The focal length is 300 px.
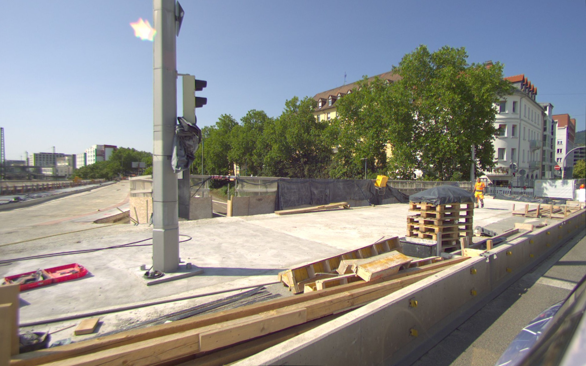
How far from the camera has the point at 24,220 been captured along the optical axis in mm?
11954

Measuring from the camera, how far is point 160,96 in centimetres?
483

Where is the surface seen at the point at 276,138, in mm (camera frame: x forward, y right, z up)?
(51967, -2148, 6759)

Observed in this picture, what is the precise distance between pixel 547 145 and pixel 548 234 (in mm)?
67468

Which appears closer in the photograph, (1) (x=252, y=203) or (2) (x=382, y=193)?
(1) (x=252, y=203)

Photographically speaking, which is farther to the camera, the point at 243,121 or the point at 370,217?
the point at 243,121

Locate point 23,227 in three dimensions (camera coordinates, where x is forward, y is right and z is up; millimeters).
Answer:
(10115, -8847, -1526)

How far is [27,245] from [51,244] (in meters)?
0.46

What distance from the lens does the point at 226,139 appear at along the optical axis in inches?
3003

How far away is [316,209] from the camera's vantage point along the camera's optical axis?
13.0m

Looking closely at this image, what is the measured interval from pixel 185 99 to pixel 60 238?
526 centimetres

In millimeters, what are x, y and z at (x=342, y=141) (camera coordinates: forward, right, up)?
(42449, 7447, 5121)

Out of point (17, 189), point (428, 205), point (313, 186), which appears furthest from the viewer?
point (17, 189)

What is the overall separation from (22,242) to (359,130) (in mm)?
37687

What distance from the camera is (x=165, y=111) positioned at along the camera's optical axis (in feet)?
15.9

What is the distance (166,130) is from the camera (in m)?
4.88

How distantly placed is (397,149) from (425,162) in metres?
3.62

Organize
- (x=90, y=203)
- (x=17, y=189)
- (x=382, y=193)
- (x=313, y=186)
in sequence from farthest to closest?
1. (x=17, y=189)
2. (x=90, y=203)
3. (x=382, y=193)
4. (x=313, y=186)

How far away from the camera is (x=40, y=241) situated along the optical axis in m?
7.06

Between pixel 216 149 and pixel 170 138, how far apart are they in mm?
72882

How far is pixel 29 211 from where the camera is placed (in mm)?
15905

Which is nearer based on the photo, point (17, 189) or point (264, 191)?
point (264, 191)

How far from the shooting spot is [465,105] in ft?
96.4
